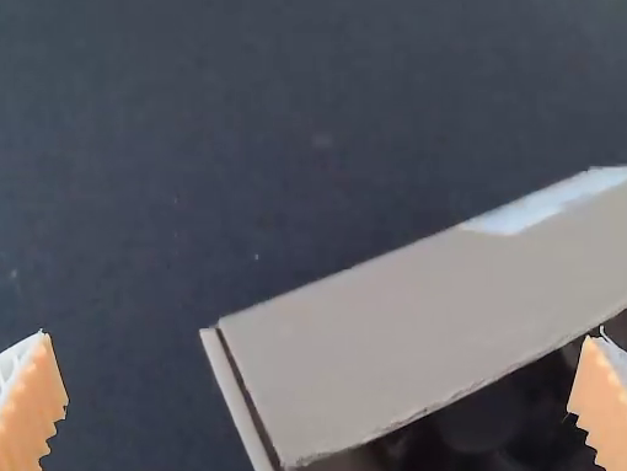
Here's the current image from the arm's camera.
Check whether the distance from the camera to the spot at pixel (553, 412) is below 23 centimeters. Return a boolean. False
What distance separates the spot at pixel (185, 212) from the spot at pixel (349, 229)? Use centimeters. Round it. About 9 centimeters, straight-line.
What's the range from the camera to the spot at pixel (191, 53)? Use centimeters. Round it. Roughly 39 centimeters.
